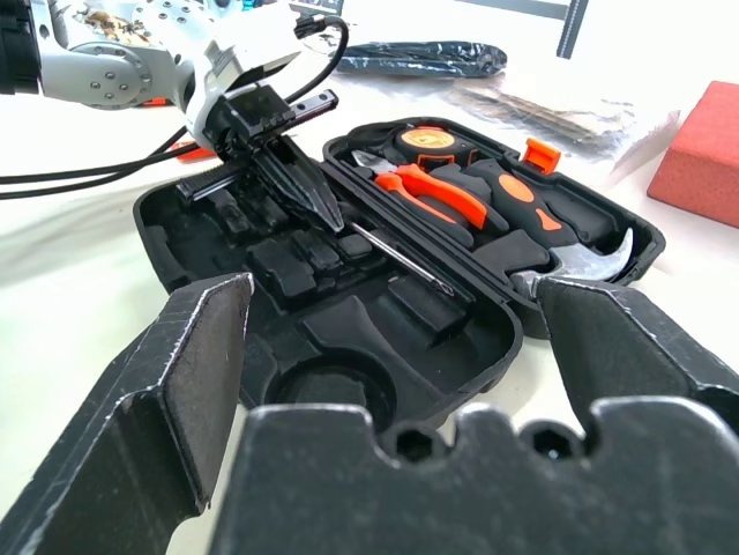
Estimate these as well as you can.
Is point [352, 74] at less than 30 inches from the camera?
Yes.

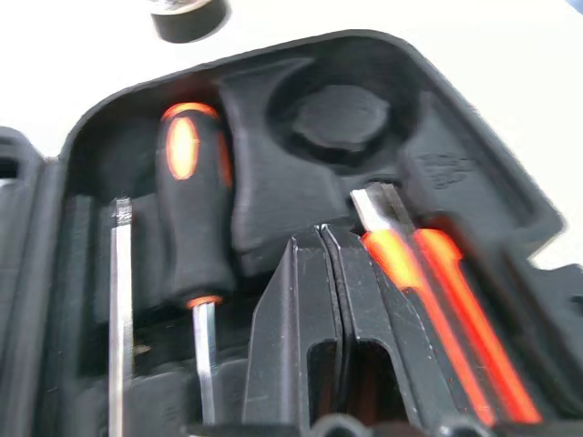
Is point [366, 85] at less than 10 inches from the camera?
Yes.

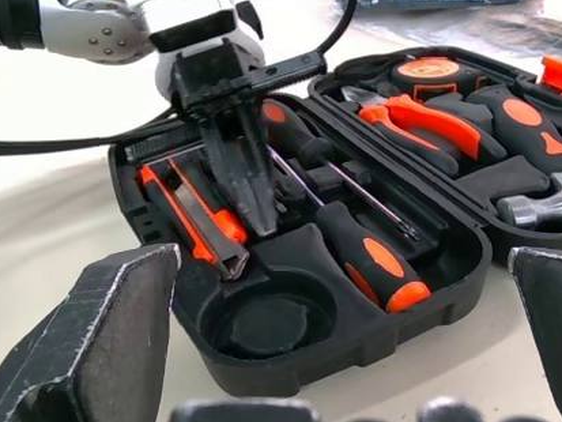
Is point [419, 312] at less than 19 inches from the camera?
Yes.

